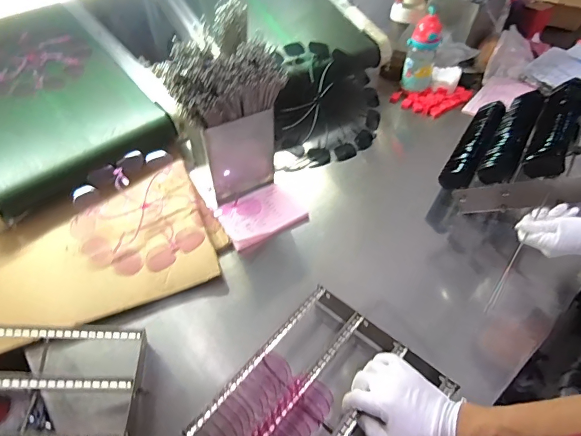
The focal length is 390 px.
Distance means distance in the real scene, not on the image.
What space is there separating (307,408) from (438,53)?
38.36 inches

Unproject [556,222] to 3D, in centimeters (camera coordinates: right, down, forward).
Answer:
(41.3, 0.7, 63.5)

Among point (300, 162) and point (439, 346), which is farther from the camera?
point (439, 346)

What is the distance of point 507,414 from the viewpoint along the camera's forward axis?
1.465ft

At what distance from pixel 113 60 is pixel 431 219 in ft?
2.831

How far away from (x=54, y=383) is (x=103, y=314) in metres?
0.152

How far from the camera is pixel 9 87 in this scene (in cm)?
84.7

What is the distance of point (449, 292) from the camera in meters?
1.438

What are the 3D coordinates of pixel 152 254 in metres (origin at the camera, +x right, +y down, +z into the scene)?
(-0.277, 0.073, 0.756)

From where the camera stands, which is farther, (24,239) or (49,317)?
(24,239)

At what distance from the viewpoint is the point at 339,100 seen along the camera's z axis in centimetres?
100.5

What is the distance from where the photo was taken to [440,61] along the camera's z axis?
112.9cm

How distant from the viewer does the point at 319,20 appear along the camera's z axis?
1.082m

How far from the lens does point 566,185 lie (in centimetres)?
68.3

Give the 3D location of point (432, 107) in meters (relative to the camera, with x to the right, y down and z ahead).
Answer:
(0.380, -0.298, 1.066)

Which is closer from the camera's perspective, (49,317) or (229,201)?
(49,317)

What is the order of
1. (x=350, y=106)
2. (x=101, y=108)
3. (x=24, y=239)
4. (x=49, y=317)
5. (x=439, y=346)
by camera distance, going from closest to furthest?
(x=49, y=317)
(x=24, y=239)
(x=101, y=108)
(x=350, y=106)
(x=439, y=346)

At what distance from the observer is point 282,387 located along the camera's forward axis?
524 millimetres

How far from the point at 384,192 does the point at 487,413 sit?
960 millimetres

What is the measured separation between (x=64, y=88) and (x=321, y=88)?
2.066 ft

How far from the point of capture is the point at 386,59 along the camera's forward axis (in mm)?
1122

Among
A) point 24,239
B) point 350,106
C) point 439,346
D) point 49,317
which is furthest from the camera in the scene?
point 439,346

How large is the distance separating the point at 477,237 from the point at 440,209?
3.60 inches
